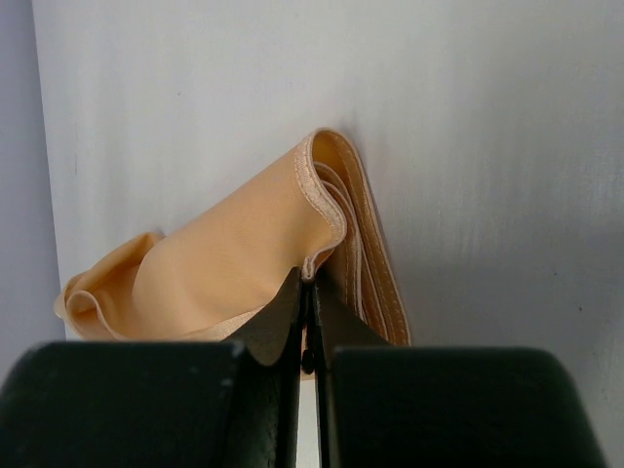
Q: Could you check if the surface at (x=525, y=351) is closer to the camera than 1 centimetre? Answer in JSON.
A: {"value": false}
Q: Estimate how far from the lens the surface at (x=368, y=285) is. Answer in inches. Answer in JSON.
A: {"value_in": 5.3}
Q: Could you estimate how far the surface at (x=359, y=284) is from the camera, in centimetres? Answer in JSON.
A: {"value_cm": 13.4}
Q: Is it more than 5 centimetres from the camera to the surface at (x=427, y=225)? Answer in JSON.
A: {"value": true}
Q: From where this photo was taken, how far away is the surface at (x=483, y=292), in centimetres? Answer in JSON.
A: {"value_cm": 10.6}
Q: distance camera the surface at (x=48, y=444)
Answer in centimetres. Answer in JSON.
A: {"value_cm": 2.9}
